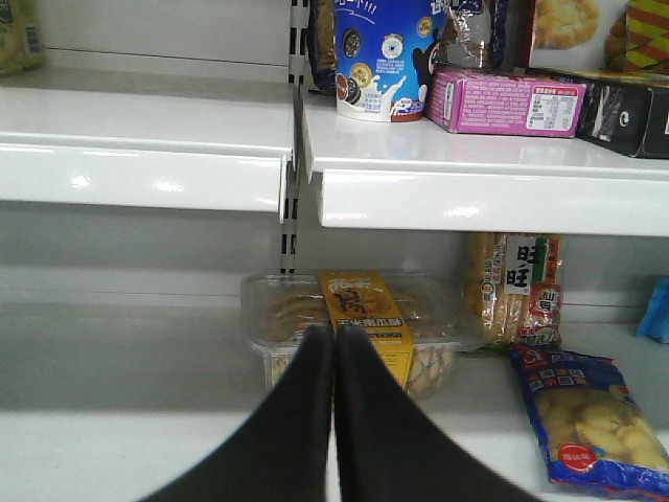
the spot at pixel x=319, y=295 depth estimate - 0.553 meters.
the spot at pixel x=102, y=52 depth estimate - 0.563 meters.
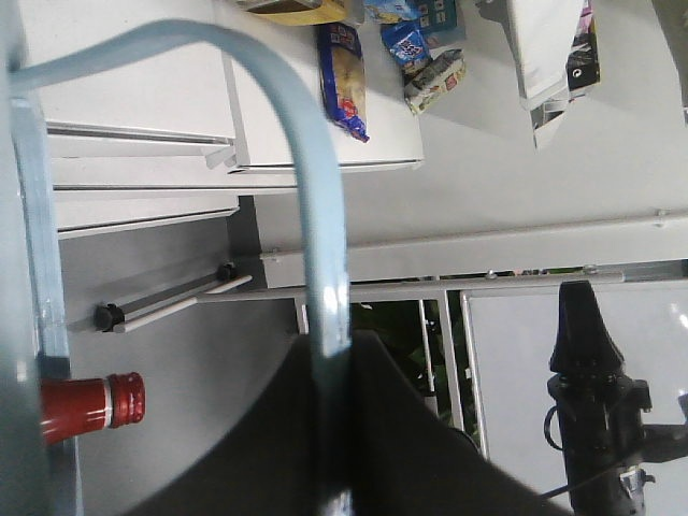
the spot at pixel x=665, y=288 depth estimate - 1.010 meters.
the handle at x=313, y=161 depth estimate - 0.084 meters.
